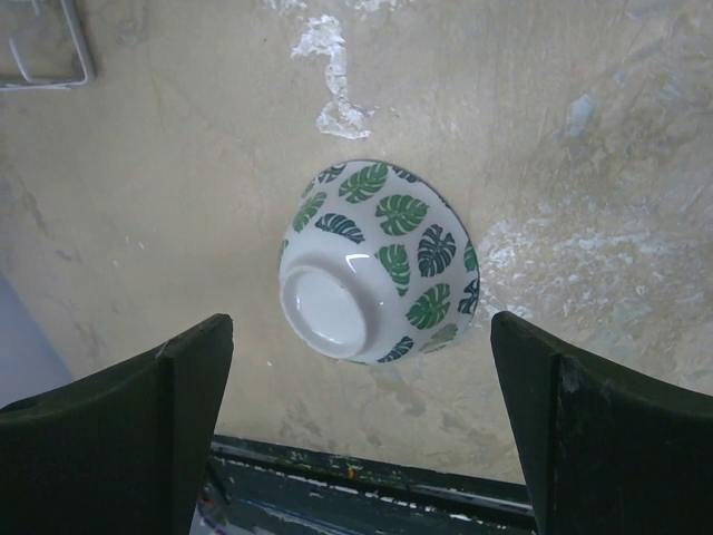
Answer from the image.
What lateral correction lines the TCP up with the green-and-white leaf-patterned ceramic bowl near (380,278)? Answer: right: 0.009 m
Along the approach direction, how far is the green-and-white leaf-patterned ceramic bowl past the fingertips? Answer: 0.042 m
